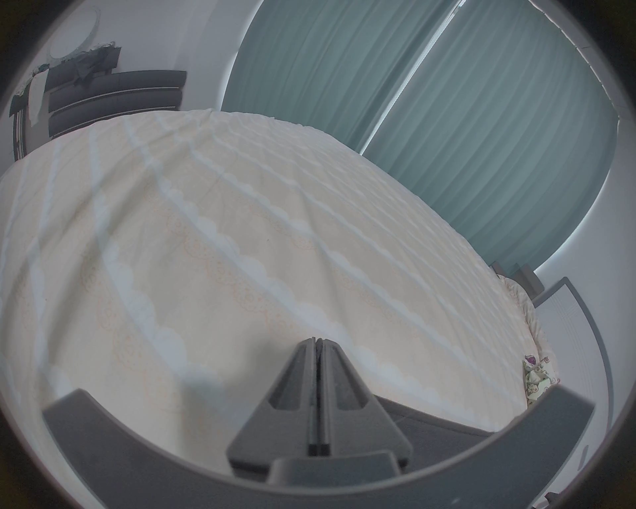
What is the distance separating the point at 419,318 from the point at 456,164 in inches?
50.28

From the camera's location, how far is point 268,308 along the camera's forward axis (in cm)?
11.2

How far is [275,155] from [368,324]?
12.67 inches

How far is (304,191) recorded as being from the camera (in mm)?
246

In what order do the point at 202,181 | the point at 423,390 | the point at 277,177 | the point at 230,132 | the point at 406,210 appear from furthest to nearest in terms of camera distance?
the point at 406,210 → the point at 230,132 → the point at 277,177 → the point at 202,181 → the point at 423,390

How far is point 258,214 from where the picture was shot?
0.168 m

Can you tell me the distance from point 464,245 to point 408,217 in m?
0.542

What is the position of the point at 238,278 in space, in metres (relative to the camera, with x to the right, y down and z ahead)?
(-0.056, 0.017, 0.116)

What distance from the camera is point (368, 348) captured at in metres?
0.124

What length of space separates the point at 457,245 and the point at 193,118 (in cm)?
93.0

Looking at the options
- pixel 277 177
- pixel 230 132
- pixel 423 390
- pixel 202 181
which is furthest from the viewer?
pixel 230 132

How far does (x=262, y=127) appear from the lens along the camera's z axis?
0.422 meters

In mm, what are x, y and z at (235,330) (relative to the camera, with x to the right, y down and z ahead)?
(-50, 46, 92)

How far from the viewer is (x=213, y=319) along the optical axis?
90 millimetres

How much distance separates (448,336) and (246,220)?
27.7 cm

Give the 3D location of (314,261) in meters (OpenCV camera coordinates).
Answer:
(-0.003, 0.006, 0.161)

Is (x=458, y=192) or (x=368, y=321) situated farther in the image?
(x=458, y=192)

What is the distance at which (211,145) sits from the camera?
0.227m

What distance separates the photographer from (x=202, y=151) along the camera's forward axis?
203 millimetres

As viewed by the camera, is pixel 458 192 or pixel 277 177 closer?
pixel 277 177

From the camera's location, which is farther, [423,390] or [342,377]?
[423,390]

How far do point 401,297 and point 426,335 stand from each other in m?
0.053

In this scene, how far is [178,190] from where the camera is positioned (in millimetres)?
138
